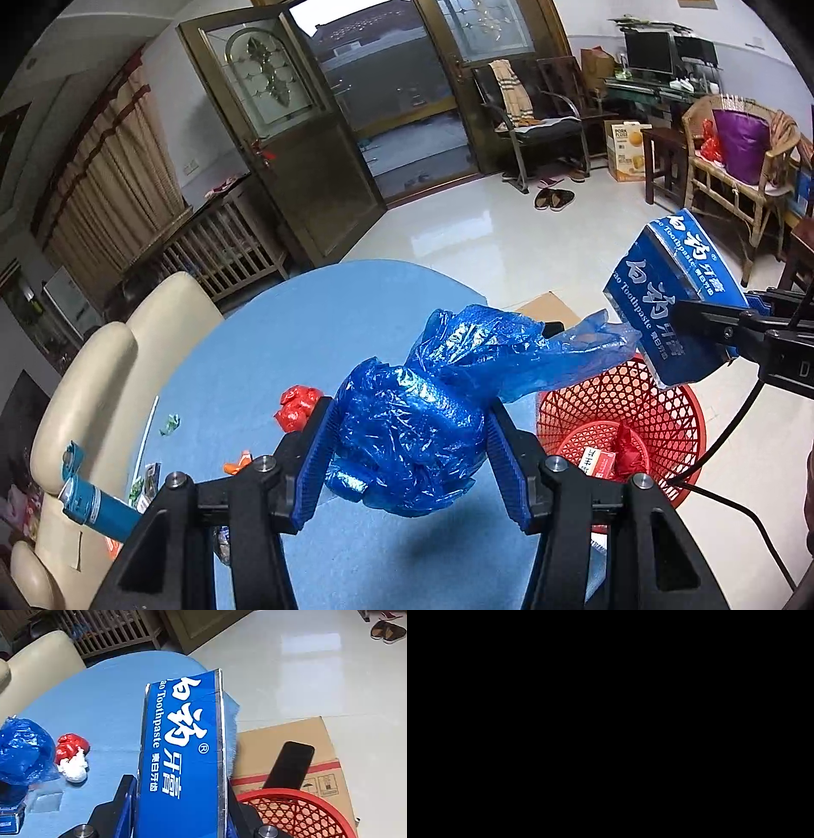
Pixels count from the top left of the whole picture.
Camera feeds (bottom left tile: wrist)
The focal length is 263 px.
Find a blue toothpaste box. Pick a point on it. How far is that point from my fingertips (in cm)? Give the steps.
Where the fingertips would meet: pixel (173, 783), depth ≈ 12.9 cm
Blue toothpaste box: pixel (183, 774), depth ≈ 10.2 cm
Ahead = object depth - fingertip depth = 10.2 - 12.9 = -2.7 cm
Right of the fingertips ≈ 0.3 cm
Down from the fingertips ≈ -1.1 cm
Distance = √(ahead² + right² + down²) = √((-2.7)² + 0.3² + (-1.1)²) = 2.9 cm
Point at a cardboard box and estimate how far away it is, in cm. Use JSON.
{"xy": [270, 744], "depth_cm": 55.9}
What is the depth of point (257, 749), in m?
0.565
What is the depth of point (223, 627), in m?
2.318
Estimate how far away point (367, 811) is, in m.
0.677
